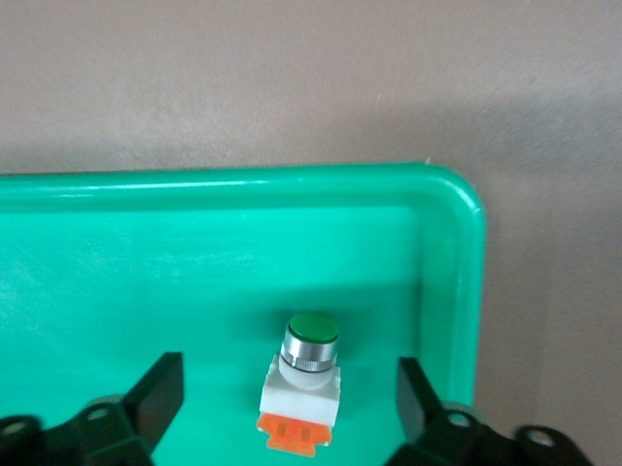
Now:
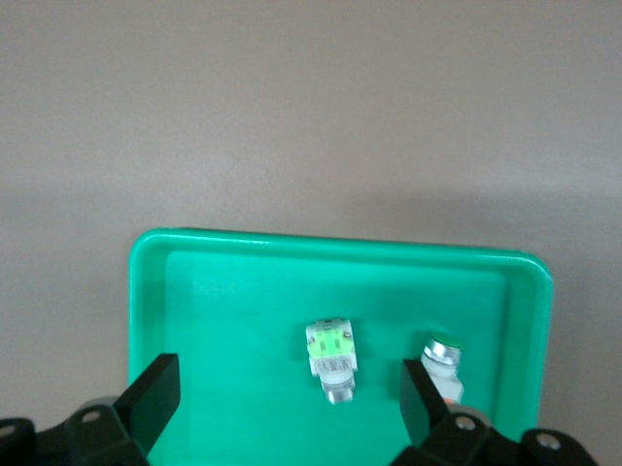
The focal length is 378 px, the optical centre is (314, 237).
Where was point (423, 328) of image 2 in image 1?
[288, 308]
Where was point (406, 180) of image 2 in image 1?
[220, 56]
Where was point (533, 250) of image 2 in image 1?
[459, 161]
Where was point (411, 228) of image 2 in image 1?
[243, 144]
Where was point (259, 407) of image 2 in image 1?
hidden
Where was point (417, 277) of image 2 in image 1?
[265, 226]
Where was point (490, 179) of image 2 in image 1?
[368, 34]
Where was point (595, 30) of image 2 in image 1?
out of view
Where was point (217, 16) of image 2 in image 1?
out of view
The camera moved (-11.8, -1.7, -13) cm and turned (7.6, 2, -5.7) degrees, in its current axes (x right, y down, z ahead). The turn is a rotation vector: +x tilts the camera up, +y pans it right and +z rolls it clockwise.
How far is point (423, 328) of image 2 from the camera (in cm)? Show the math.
Match in image 1: (288, 308)
Lens distortion: small
Without the rotation = (288, 308) rotated by (-7.6, -2, 5.7) degrees = (264, 358)
Disparity in x = 264 - 423 = -159 px
Pixels from centre = 264 - 314 = -50 px
Depth = (focal length · move right - pixels from centre · move ahead) / disparity = (378 · (-11.8) - (-50) · (-13)) / (-159) = (-4460.4 - 650) / (-159) = -5110.4 / (-159) = 32.1 cm
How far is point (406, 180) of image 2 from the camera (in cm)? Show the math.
Match in image 1: (220, 56)
Lens distortion: small
Without the rotation = (220, 56) rotated by (-7.6, -2, 5.7) degrees = (227, 105)
Disparity in x = 227 - 406 = -179 px
Pixels from centre = 227 - 314 = -87 px
Depth = (focal length · move right - pixels from centre · move ahead) / disparity = (378 · (-11.8) - (-87) · (-13)) / (-179) = (-4460.4 - 1131) / (-179) = -5591.4 / (-179) = 31.2 cm
